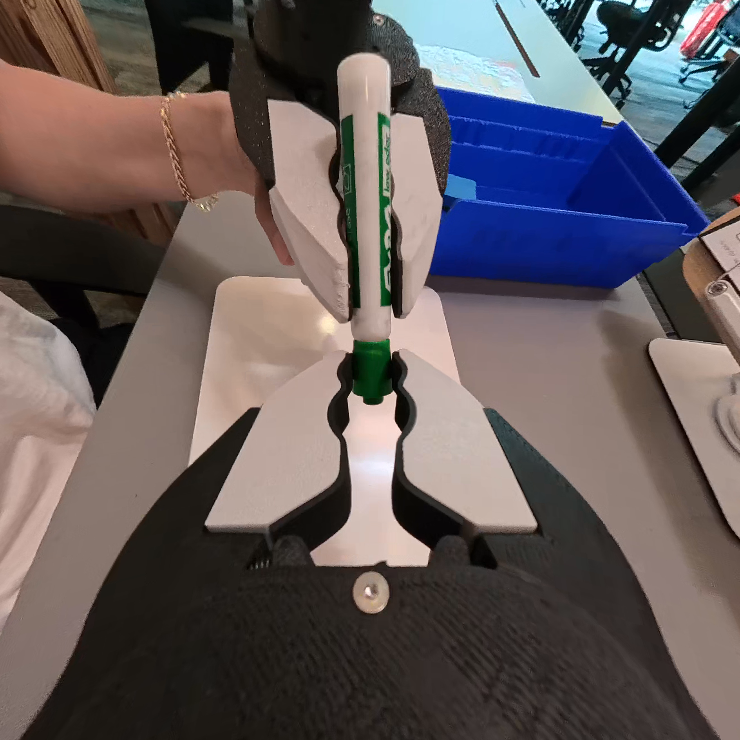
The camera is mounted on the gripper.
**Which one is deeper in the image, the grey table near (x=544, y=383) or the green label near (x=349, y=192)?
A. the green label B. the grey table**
B

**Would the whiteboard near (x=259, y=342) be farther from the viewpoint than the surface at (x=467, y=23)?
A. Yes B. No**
B

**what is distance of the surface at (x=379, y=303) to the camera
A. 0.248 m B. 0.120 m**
B

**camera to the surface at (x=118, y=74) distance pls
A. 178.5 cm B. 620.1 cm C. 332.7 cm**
A

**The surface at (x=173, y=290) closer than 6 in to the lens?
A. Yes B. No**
B

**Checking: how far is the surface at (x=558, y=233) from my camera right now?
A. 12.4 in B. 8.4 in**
A

